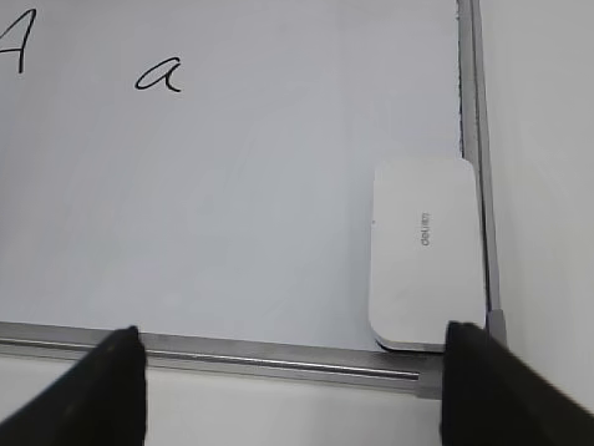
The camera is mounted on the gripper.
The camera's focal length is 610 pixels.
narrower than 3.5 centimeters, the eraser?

no

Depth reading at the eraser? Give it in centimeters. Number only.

34.7

